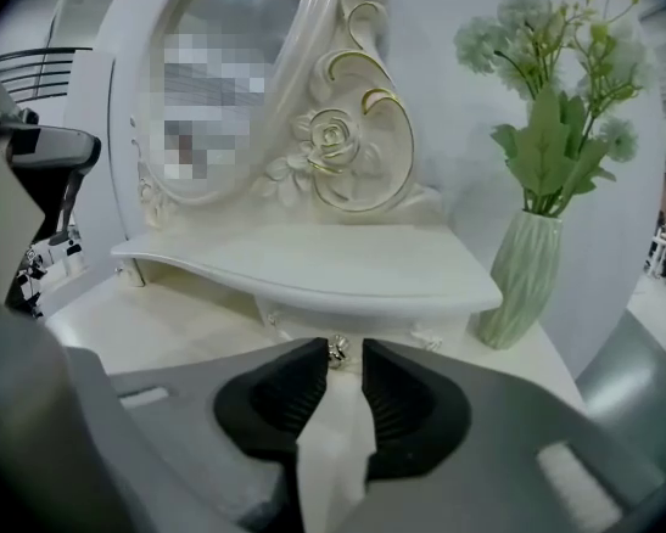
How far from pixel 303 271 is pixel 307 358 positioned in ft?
0.189

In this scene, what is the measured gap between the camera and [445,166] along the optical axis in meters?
0.183

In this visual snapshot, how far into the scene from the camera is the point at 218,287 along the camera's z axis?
294 millimetres

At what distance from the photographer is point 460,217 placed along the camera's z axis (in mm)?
202

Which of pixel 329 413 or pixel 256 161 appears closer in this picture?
pixel 329 413

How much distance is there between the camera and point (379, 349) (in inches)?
3.75

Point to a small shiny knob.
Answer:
(339, 353)

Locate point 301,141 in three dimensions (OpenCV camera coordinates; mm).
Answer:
(-40, -148, 190)

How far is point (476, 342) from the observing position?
0.146 meters

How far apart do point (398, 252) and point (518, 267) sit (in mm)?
94

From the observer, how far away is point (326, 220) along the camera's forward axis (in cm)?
22.8

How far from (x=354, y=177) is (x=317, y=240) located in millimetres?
83

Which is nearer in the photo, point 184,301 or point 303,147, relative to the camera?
point 303,147

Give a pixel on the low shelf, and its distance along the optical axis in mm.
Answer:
(322, 273), 123 mm

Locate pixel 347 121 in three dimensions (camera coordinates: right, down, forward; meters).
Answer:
(0.013, -0.149, 0.155)

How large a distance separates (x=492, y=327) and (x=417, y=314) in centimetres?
11.0

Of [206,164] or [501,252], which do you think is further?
[206,164]

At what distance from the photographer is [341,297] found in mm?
99

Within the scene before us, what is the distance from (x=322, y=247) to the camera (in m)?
0.164
